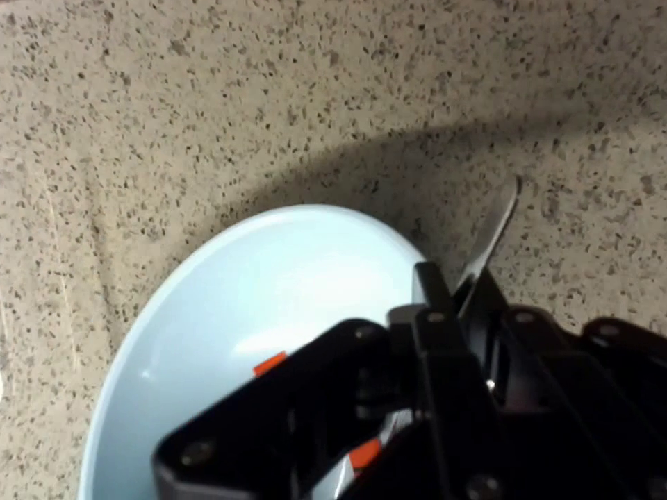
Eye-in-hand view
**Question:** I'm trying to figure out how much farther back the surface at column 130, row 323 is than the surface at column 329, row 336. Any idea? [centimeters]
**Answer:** 17.8 cm

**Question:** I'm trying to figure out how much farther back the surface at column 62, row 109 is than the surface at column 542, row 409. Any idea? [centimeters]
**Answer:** 19.2 cm

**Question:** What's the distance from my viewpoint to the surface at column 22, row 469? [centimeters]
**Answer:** 32.5 cm

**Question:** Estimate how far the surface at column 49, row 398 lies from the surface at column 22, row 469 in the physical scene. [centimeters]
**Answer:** 5.3 cm

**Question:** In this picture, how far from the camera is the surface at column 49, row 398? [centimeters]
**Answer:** 31.4 cm

